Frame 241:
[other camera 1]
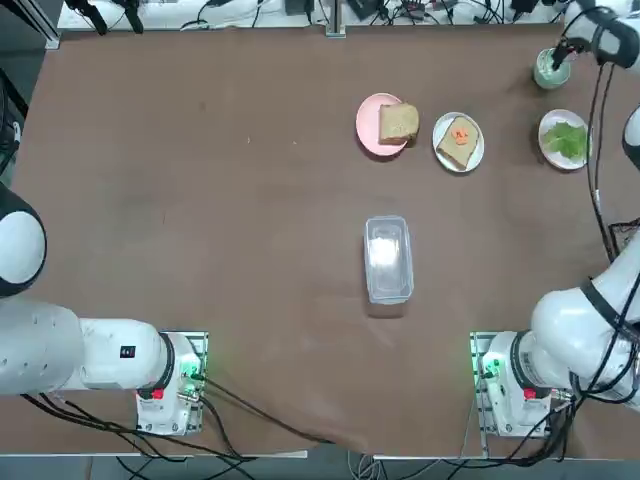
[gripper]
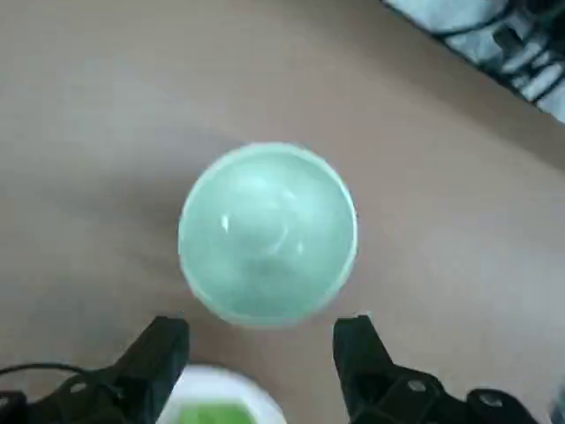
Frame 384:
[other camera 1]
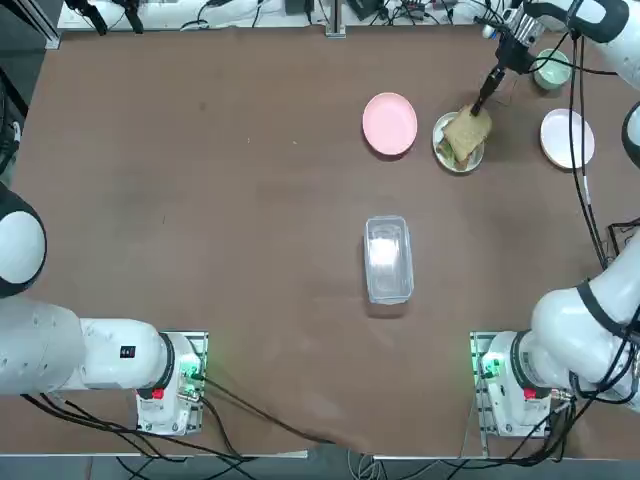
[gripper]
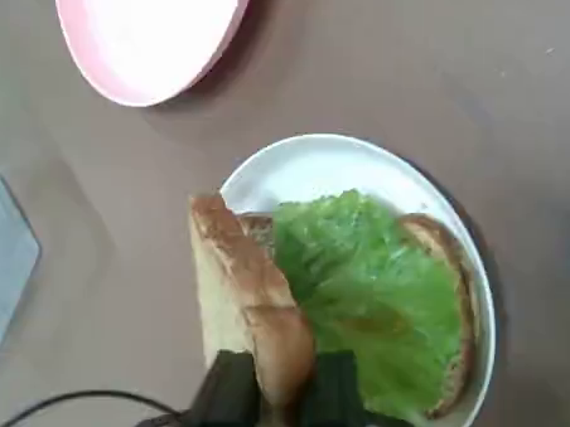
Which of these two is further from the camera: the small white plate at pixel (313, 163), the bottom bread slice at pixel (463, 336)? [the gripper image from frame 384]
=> I think the small white plate.
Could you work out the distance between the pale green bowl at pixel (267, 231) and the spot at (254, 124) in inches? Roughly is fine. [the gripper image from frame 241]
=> About 3 in apart.
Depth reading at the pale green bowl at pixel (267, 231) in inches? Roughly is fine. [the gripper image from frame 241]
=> Close to 11 in.
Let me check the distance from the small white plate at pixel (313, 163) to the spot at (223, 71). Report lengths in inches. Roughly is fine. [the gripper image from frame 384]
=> I'd say 4 in.
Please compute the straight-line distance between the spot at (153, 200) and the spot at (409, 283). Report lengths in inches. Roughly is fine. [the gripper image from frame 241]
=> It comes to 9 in.
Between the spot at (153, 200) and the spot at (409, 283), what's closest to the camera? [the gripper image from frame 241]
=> The spot at (153, 200), it seems.
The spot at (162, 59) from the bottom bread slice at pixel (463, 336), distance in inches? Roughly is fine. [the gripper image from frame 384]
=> About 10 in.
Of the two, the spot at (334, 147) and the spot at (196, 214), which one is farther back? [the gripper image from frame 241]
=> It's the spot at (334, 147).
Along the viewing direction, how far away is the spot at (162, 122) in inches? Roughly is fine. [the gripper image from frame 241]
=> 10 in or so.
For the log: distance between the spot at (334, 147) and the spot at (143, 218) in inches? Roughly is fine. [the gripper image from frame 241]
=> Roughly 6 in.
